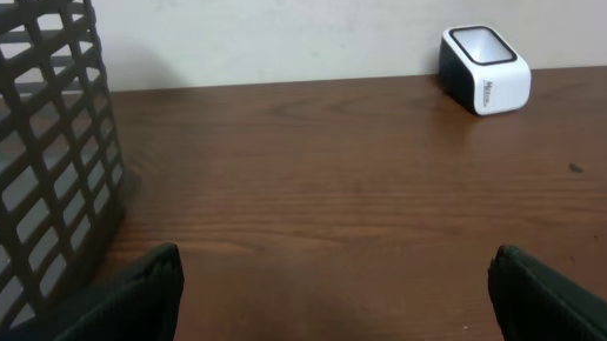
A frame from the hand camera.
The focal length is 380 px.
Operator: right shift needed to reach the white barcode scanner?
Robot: Yes.
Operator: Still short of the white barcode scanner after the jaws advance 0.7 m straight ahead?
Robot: No.
